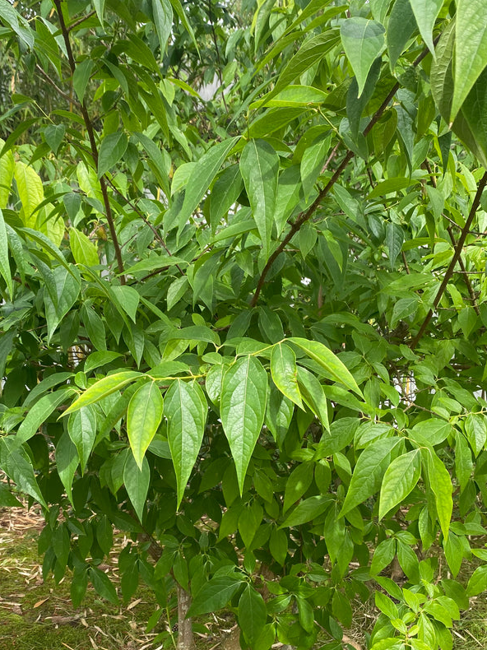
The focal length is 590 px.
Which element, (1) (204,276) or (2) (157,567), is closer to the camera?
(1) (204,276)

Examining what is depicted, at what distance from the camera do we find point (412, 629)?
2.47ft

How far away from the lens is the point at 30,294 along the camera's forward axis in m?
0.85

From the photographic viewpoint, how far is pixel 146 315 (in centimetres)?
88

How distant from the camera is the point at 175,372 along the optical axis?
0.62 m

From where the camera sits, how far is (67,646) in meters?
1.73

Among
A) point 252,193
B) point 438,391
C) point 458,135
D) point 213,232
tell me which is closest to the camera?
point 458,135

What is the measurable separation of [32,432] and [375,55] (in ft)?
1.60

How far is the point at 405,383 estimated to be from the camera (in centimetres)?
125

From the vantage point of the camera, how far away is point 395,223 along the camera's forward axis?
1.01 meters

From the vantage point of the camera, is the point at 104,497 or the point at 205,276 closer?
the point at 205,276

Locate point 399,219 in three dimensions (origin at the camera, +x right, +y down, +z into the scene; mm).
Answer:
(288, -194, 1122)

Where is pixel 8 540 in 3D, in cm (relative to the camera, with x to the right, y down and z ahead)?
(-102, 93, 247)

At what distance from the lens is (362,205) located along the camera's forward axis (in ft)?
3.17

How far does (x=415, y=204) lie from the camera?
1.13 metres

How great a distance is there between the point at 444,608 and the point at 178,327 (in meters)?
0.54

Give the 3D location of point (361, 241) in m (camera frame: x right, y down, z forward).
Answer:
(0.23, -0.16, 1.18)

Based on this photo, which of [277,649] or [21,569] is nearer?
[277,649]

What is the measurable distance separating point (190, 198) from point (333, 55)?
39 centimetres

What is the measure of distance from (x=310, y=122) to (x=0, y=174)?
435mm

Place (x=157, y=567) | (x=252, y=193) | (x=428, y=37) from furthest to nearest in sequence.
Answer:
(x=157, y=567) → (x=252, y=193) → (x=428, y=37)

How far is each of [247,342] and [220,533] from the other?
417 millimetres

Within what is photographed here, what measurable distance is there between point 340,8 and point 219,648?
1.74 metres
